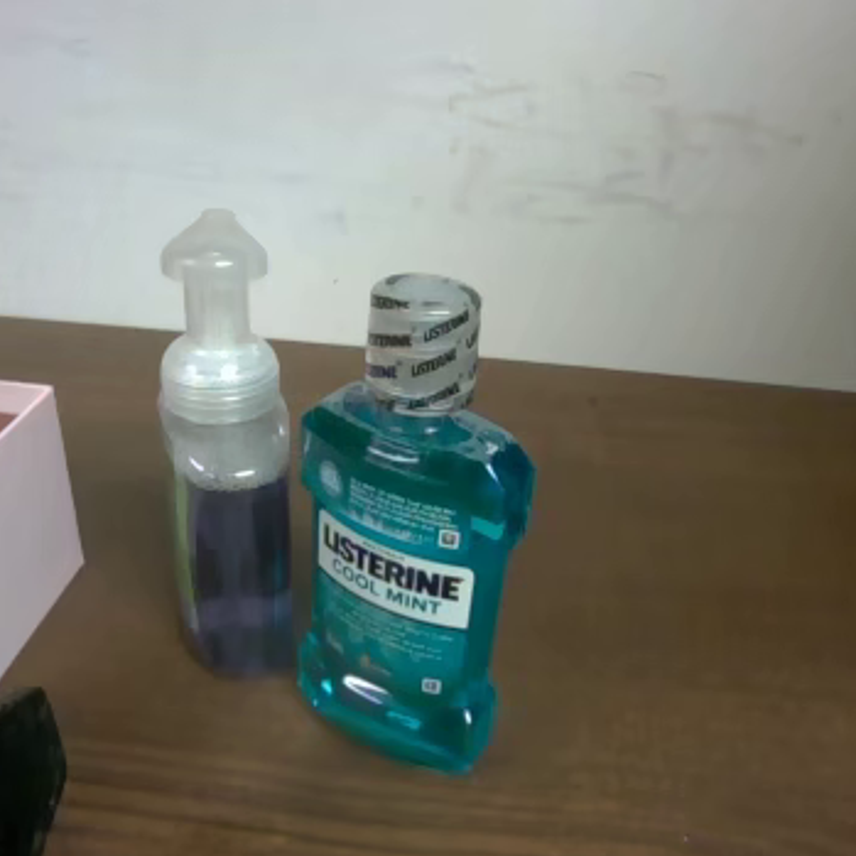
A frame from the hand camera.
Which should a helper touch first if told to work through the objects from right to left in this photo, the mouthwash near 403,577 or the pump bottle near 224,479?
Answer: The mouthwash.
Sweeping your eyes across this photo in one direction, from which side, left or right, should you start so that the pump bottle near 224,479 is seen before the mouthwash near 403,577?
Answer: Left.
